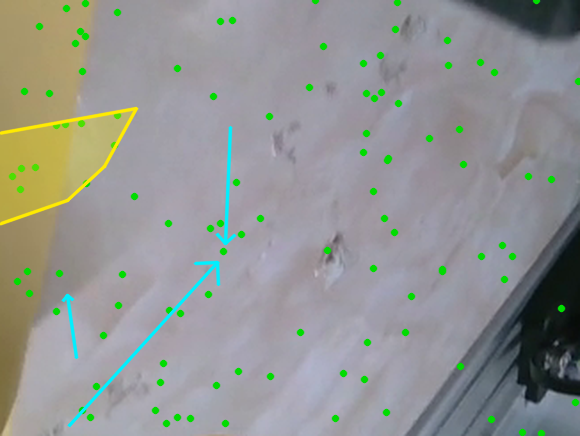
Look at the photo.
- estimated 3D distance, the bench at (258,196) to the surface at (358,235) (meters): 0.044
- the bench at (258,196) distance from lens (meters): 0.138
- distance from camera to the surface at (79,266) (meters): 0.107
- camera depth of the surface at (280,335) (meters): 0.161
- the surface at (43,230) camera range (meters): 0.100
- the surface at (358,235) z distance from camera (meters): 0.174
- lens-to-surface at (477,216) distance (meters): 0.234
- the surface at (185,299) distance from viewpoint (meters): 0.130
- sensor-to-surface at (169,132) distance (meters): 0.114
